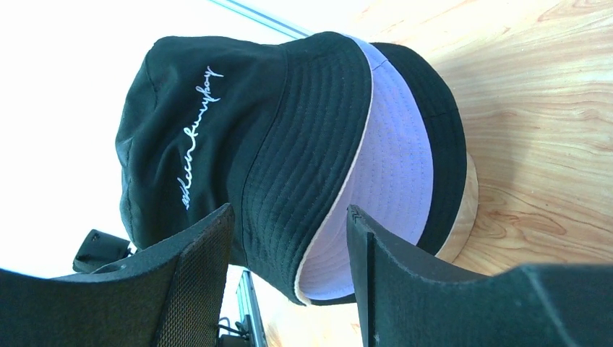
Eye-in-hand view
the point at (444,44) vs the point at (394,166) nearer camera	the point at (394,166)
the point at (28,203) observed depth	79.1 cm
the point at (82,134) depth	80.2 cm
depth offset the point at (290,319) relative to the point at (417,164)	34.6 cm
